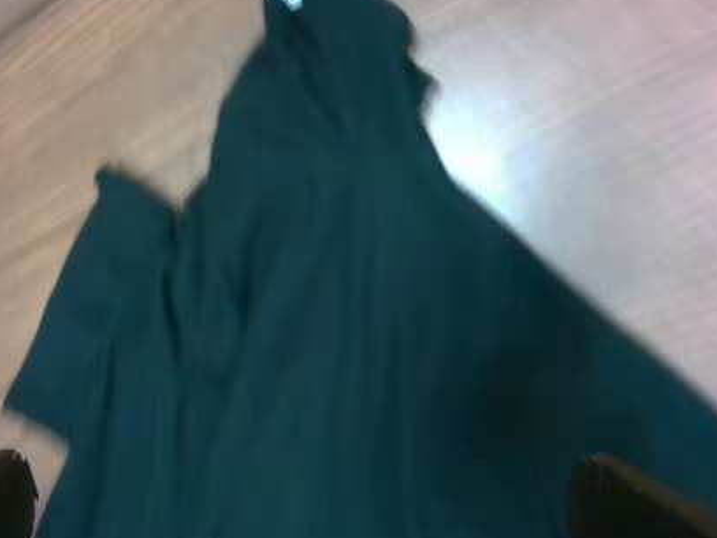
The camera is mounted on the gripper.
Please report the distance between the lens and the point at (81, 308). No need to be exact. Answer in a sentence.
The z-distance from the camera to the point at (81, 308) is 16 in.
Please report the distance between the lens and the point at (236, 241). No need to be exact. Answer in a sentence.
The z-distance from the camera to the point at (236, 241) is 16 in.
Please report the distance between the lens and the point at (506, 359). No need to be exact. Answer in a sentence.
The z-distance from the camera to the point at (506, 359) is 14 in.
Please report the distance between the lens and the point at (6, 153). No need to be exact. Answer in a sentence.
The z-distance from the camera to the point at (6, 153) is 17 in.
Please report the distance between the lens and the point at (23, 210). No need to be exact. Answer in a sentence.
The z-distance from the camera to the point at (23, 210) is 17 in.
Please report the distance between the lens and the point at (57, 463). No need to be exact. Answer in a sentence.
The z-distance from the camera to the point at (57, 463) is 17 in.
